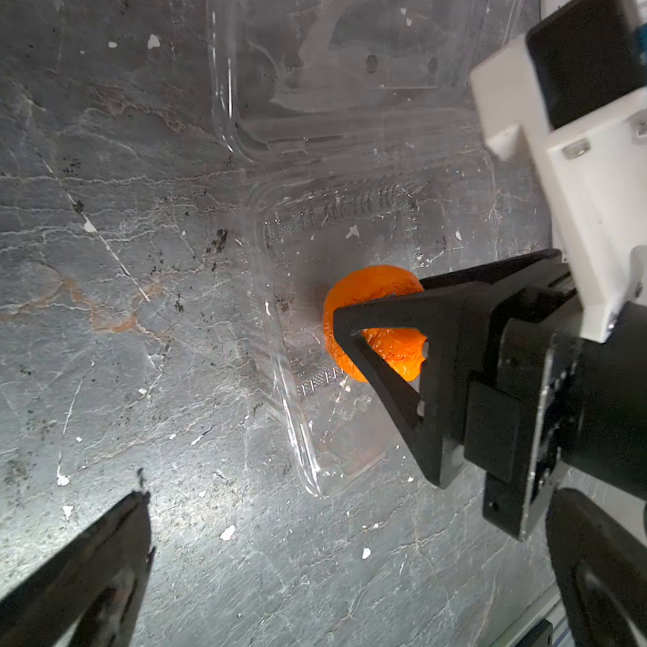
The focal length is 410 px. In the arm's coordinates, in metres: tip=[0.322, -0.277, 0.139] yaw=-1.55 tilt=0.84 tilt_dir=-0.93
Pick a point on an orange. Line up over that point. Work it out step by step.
Orange: pixel (396, 342)
Going straight down, the gripper lands at: (172, 404)
Offset right in the image ≈ 0.074 m
Offset up in the image ≈ 0.026 m
Image right, in the arm's axes = (cos(yaw), sin(yaw)) = (cos(-1.55), sin(-1.55)) = (0.021, -1.000)
Image up, in the arm's axes = (-sin(yaw), cos(yaw)) = (1.000, 0.021)
Move = offset right · image right + offset up · image up = 0.074 · (0.021, -1.000) + 0.026 · (1.000, 0.021) = (0.028, -0.073) m
Goal = tip + move = (0.322, -0.277) + (0.028, -0.073) = (0.350, -0.350) m
Distance to move = √(0.028² + (-0.073)²) = 0.078 m
Already lined up (within 0.02 m)? 0.078 ≥ 0.02, so no
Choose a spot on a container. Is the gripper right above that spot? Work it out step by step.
Container: pixel (351, 35)
Going straight down, the gripper lands at: (172, 404)
Offset right in the image ≈ 0.101 m
Offset up in the image ≈ 0.188 m
Image right, in the arm's axes = (cos(yaw), sin(yaw)) = (cos(-1.55), sin(-1.55)) = (0.021, -1.000)
Image up, in the arm's axes = (-sin(yaw), cos(yaw)) = (1.000, 0.021)
Move = offset right · image right + offset up · image up = 0.101 · (0.021, -1.000) + 0.188 · (1.000, 0.021) = (0.190, -0.097) m
Goal = tip + move = (0.322, -0.277) + (0.190, -0.097) = (0.512, -0.374) m
Distance to move = √(0.190² + (-0.097)²) = 0.213 m
Lined up (within 0.02 m)? 0.213 ≥ 0.02, so no
